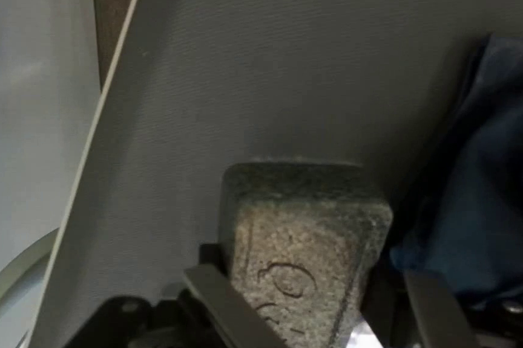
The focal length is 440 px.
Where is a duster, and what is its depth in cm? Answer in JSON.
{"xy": [296, 260], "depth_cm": 14.6}
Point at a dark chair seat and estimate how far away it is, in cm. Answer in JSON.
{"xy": [169, 139], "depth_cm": 23.0}
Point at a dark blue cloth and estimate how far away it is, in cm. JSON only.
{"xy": [514, 188], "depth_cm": 19.9}
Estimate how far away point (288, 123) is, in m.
0.227
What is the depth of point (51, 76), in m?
0.715
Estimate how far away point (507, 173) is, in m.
0.202
